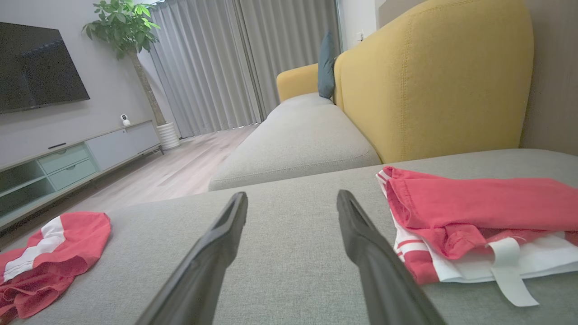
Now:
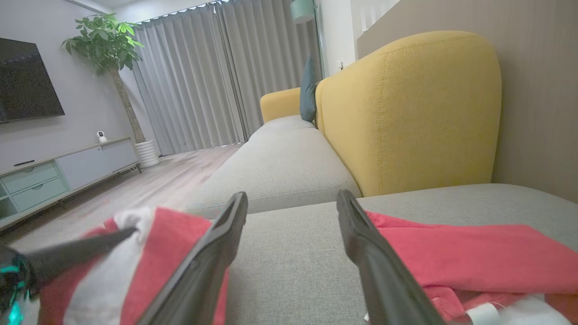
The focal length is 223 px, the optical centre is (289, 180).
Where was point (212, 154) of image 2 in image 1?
[229, 135]
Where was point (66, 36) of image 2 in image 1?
[85, 21]
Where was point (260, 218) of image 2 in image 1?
[286, 182]
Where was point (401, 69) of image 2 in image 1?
[427, 31]
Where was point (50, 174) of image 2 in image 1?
[81, 156]
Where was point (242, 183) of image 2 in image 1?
[265, 155]
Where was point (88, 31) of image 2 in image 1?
[106, 15]
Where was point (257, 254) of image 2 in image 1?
[286, 210]
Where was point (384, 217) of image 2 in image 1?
[409, 172]
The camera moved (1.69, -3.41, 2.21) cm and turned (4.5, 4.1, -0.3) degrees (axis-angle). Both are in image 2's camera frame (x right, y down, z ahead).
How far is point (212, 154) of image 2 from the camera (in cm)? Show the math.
Same point in image 1: (229, 135)
Lens distortion: small
With the camera's turn undone = (229, 135) rotated by (-4.5, -4.1, 0.3) degrees = (213, 152)
Disparity in y = 152 − 154 = -2 px, too small to triangulate
Depth by eye ≈ 326.2 cm
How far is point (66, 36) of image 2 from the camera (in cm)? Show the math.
Same point in image 1: (85, 21)
Lens distortion: too large to triangulate
Depth by eye ≈ 242.9 cm
